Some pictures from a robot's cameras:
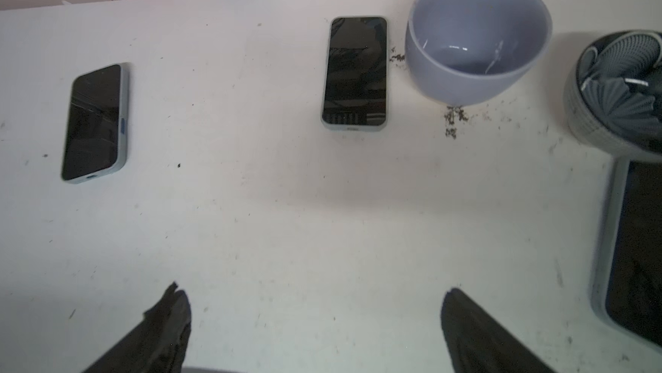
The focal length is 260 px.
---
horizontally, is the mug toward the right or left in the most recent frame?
Right.
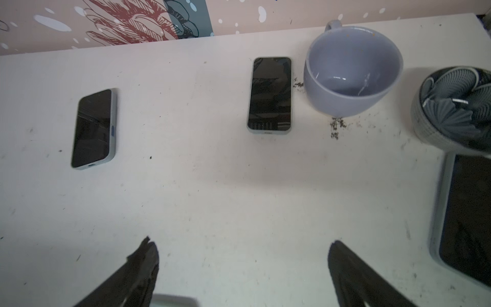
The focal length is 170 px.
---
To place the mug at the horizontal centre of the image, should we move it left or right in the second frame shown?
Left.
